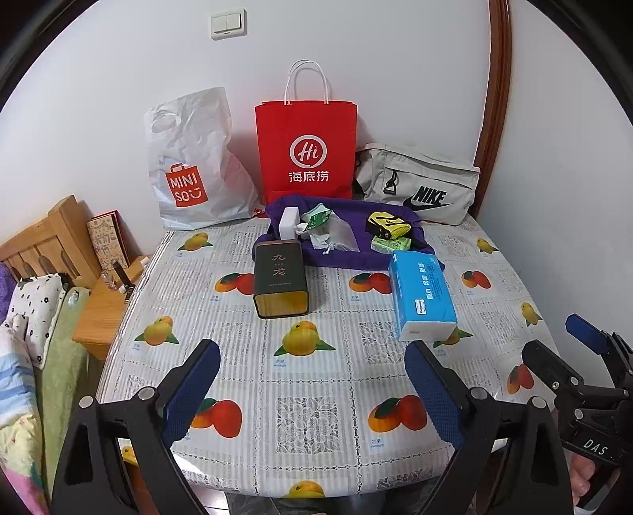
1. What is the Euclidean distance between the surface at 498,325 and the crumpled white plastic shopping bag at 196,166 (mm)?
674 mm
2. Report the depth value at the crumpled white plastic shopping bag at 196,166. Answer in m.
0.418 m
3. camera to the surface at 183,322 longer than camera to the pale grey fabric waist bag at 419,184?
no
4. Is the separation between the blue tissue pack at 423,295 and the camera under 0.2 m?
no
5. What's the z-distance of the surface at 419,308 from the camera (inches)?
12.9 in
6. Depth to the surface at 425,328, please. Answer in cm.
32.4 cm
